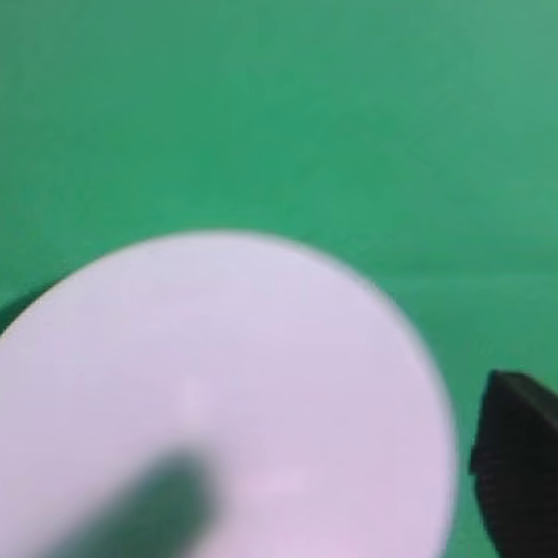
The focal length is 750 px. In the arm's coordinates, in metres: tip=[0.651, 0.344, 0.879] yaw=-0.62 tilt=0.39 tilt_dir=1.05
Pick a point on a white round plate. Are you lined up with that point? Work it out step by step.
White round plate: at (233, 332)
Where the gripper would land: (223, 364)
Error right in the picture ≈ 0.003 m
Error up in the picture ≈ 0.008 m
Picture right, in the arm's axes = (cos(yaw), sin(yaw)) = (cos(-0.62), sin(-0.62)) = (0.814, -0.581)
Picture up, in the arm's axes = (-sin(yaw), cos(yaw)) = (0.581, 0.814)
Move = error right * picture right + error up * picture up = 0.003 * (0.814, -0.581) + 0.008 * (0.581, 0.814) = (0.007, 0.005) m
Goal = tip + move = (0.651, 0.344) + (0.007, 0.005) = (0.658, 0.349) m
Length of the move = sqrt(0.007^2 + 0.005^2) = 0.009 m
Lined up (within 0.02 m)? 0.009 < 0.02, so yes
